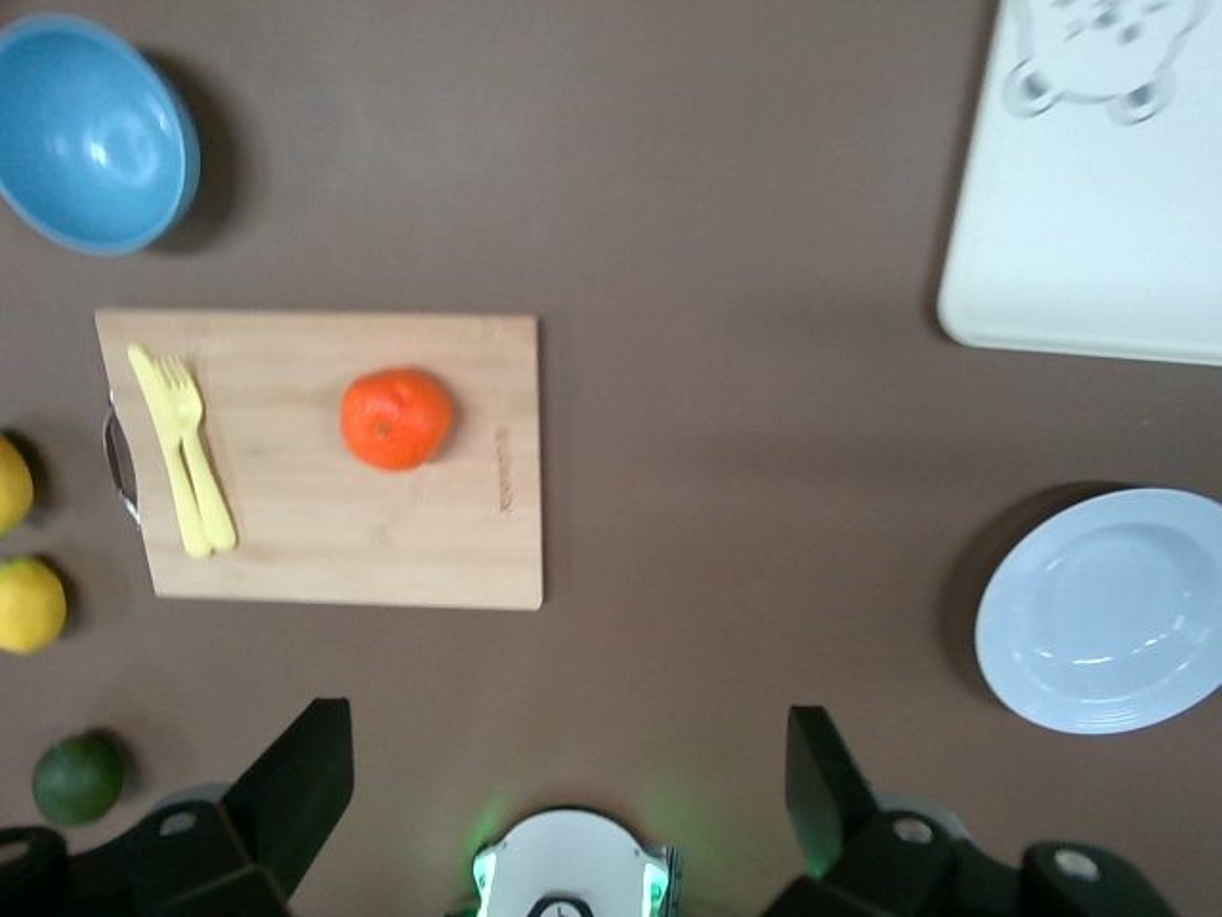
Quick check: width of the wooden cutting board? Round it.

Roughly 32 cm.

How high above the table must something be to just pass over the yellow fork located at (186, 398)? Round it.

Roughly 2 cm.

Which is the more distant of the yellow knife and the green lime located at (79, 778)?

The green lime.

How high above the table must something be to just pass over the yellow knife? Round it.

Roughly 2 cm.

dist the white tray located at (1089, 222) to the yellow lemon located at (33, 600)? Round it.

Roughly 86 cm.

